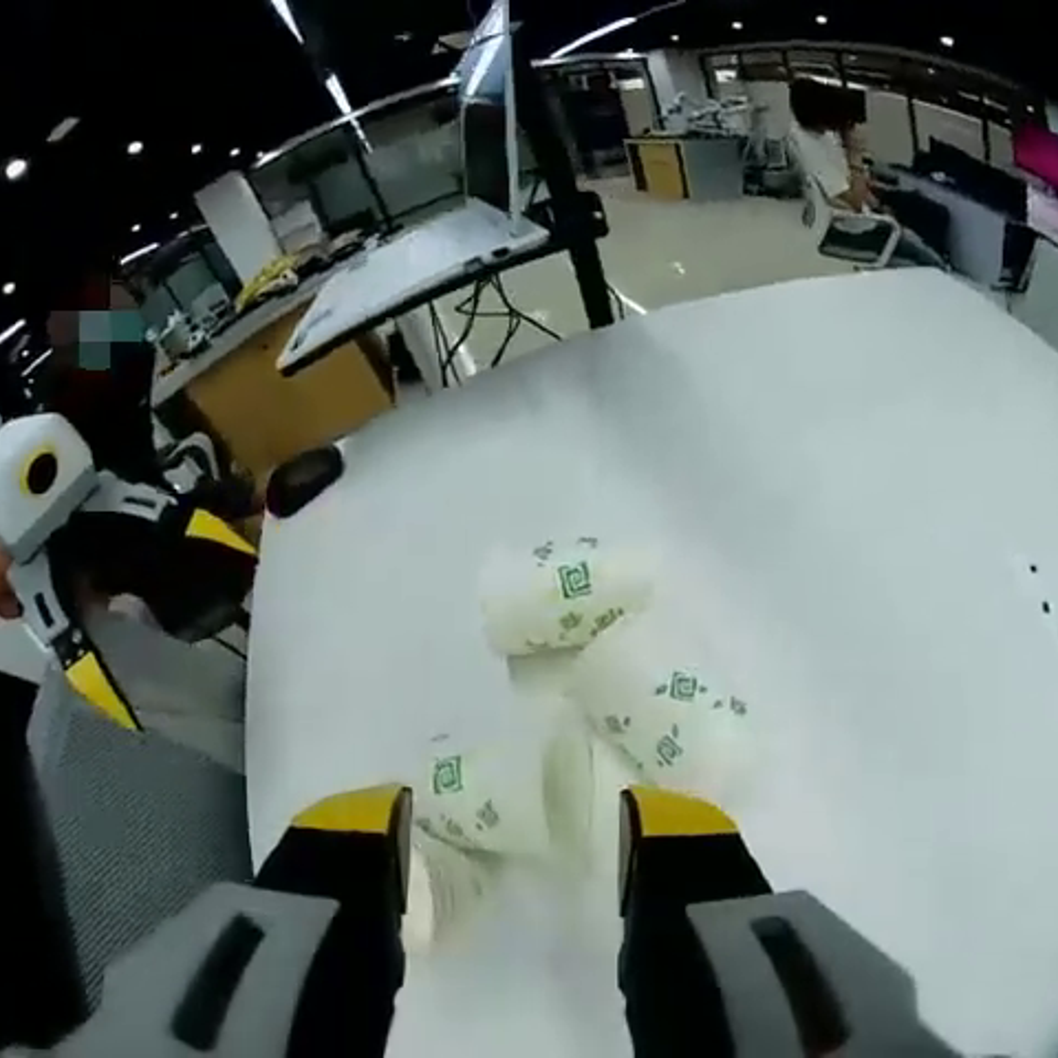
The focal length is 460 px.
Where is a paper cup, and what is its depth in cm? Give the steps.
Pixel: (549, 596)
Endpoints: (481, 605), (651, 582)
Apparent size = sqrt((651 - 481)**2 + (605 - 582)**2) = 172 px
Actual size ~ 9.0 cm
Depth = focal length * actual size / apparent size = 460 * 9.0 / 172 = 24.1 cm
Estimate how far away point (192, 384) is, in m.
1.433
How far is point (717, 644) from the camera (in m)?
0.250
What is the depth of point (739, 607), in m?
0.258
